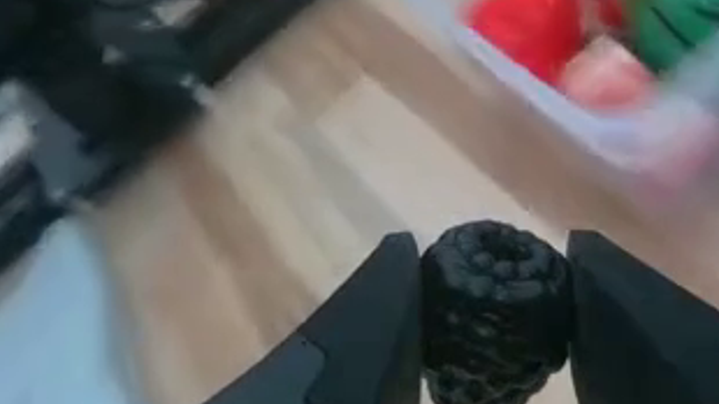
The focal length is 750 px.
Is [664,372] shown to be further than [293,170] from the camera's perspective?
No

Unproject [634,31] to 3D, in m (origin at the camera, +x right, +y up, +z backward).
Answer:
(0.111, 0.068, -0.290)

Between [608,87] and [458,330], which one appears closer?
[458,330]

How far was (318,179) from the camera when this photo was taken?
1.338 feet

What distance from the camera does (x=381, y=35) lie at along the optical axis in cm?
45.0

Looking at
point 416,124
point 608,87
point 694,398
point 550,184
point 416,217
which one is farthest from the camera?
point 416,124

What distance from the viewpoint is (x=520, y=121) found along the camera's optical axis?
0.356m

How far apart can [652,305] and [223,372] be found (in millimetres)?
310

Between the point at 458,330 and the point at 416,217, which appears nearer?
the point at 458,330

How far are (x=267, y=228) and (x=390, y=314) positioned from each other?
1.086 feet

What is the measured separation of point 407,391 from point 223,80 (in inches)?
17.80

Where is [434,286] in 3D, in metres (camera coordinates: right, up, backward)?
(0.010, -0.011, -0.101)

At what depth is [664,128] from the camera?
22.0 cm

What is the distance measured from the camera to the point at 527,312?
98 millimetres

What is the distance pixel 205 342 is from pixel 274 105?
0.154 m

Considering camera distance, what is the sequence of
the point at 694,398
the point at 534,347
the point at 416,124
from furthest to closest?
the point at 416,124 → the point at 534,347 → the point at 694,398

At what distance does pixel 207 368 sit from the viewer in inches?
14.67

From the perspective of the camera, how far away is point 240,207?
0.427 m

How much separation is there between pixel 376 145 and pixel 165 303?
5.50 inches

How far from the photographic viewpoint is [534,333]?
0.098 meters

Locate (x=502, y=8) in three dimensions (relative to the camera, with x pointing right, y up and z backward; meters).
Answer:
(0.063, 0.085, -0.322)

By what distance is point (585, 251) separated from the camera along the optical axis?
0.096 meters

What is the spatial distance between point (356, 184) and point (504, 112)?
8.5cm
